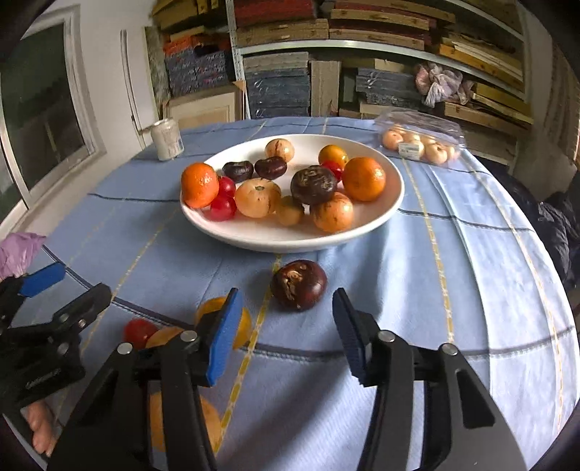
Prompt: i need the depth for pixel (338, 215)
Give it in mm. Tell me briefly.
Response: It's roughly 183 mm from the lens.

Prompt: For the log: distance between pixel (395, 229) and pixel (423, 400)? Give it in mm. Tell me briefly.
Response: The distance is about 165 mm.

Prompt: Is pixel (246, 364) nearer the camera than pixel (395, 229) is? (yes/no)
Response: Yes.

Prompt: I want the depth gap: how far behind pixel (234, 332) is pixel (435, 334)? Give it in mm. Tell me briefly.
Response: My estimate is 30 mm.

Prompt: Which one is closer to the lens, pixel (415, 313) or pixel (423, 400), in this image? Tell me briefly.
Response: The nearer one is pixel (423, 400).

